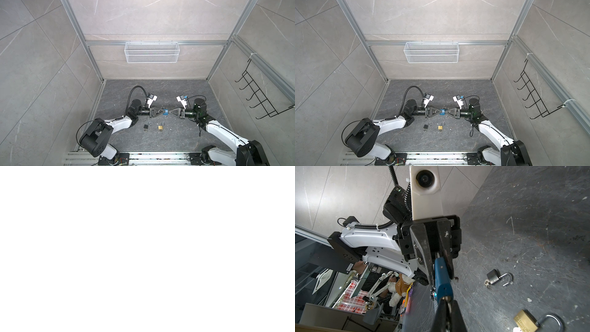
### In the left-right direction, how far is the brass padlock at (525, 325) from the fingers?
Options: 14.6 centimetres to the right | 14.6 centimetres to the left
14.6 centimetres to the right

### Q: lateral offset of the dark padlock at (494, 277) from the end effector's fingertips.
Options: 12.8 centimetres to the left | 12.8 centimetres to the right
12.8 centimetres to the right

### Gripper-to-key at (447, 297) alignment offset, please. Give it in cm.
0.0 centimetres to the right, 1.2 centimetres up

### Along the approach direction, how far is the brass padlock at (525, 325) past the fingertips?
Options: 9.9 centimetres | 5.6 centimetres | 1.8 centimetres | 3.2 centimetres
5.6 centimetres

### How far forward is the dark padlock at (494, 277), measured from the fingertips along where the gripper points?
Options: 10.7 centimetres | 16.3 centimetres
16.3 centimetres

